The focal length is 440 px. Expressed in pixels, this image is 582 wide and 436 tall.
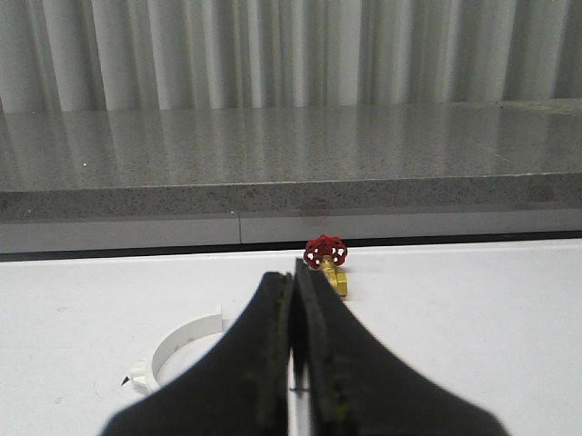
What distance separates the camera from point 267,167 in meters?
0.621

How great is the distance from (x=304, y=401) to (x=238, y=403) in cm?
3.0

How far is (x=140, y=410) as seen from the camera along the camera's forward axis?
0.060 metres

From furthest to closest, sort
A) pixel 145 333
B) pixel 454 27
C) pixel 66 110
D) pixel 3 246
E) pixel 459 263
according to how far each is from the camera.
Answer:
pixel 66 110 > pixel 454 27 > pixel 3 246 > pixel 459 263 > pixel 145 333

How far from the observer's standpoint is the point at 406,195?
56.5 cm

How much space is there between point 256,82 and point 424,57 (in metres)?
0.396

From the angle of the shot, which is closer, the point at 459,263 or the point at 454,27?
the point at 459,263

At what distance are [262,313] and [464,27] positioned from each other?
3.551 feet

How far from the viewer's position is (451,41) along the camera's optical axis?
3.314 ft

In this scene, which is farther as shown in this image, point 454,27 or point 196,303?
point 454,27

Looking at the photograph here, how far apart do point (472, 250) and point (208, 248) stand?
0.343 metres

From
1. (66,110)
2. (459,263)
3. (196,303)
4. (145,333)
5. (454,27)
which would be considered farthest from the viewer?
(66,110)

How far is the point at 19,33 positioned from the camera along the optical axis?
1032 mm

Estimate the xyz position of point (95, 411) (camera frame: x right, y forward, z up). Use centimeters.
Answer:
(-15.3, 35.0, -16.6)

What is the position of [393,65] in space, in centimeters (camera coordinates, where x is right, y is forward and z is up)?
(23.4, 103.3, 30.5)

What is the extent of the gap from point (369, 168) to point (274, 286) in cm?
50.5

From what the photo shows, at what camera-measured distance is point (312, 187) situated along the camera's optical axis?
0.561 m

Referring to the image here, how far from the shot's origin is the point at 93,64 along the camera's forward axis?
107.1cm

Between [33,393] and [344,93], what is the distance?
0.856 metres

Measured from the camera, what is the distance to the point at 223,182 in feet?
1.863

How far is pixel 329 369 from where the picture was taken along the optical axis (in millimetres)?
73

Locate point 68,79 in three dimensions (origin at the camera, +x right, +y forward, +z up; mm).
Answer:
(-523, 1054, 278)

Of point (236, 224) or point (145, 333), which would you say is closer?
point (145, 333)
